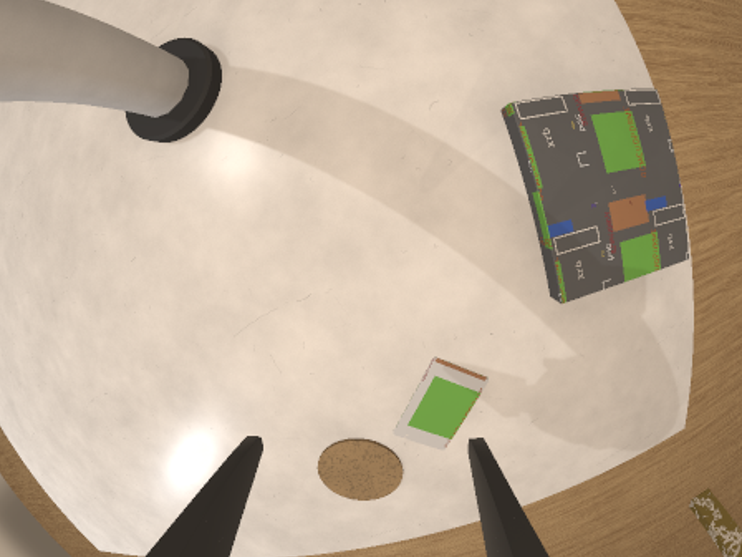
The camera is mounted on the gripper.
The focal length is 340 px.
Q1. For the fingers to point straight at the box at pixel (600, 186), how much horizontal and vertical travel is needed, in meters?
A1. 0.161m right and 0.104m up in the gripper's frame.

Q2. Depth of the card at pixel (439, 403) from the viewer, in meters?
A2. I'd estimate 0.291m.

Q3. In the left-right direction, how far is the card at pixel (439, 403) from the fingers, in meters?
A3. That's 0.050m right.

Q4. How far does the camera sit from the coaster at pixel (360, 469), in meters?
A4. Approximately 0.315m.

